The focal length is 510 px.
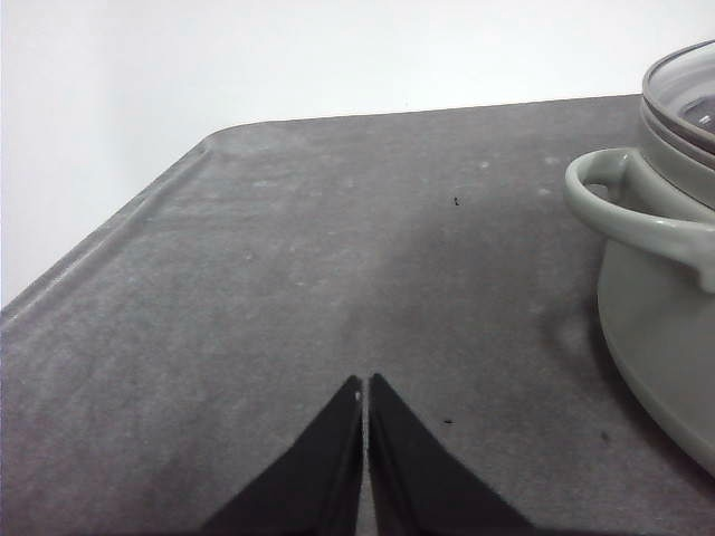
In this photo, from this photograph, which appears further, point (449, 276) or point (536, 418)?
point (449, 276)

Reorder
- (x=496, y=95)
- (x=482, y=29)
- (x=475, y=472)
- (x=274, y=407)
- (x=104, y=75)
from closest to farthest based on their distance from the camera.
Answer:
(x=475, y=472)
(x=274, y=407)
(x=482, y=29)
(x=496, y=95)
(x=104, y=75)

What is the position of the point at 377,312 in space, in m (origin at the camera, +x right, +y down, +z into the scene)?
(0.003, 0.031, 0.347)

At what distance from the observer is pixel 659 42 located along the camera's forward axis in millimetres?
633

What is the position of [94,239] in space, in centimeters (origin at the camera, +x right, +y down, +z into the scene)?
(-26.5, -2.7, 48.7)

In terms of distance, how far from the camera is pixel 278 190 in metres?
0.548

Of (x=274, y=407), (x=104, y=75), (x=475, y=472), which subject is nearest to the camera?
(x=475, y=472)

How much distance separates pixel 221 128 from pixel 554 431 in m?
0.666

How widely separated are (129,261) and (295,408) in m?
0.252

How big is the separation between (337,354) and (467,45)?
0.506 metres

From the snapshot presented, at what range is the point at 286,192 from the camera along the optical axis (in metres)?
0.539

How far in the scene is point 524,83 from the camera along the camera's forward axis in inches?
26.70

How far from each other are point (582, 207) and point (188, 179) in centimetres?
53.6

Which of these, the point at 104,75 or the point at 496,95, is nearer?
the point at 496,95

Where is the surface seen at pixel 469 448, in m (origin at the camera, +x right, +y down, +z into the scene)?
(0.048, 0.089, 0.249)

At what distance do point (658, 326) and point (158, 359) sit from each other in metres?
0.286

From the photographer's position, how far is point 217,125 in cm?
76.0

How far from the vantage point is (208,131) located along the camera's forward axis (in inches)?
30.17

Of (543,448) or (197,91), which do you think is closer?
(543,448)

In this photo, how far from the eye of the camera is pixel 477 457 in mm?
244

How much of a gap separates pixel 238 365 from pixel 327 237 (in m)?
0.161

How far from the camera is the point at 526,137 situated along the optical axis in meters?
0.593

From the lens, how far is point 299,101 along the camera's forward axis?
28.58 inches
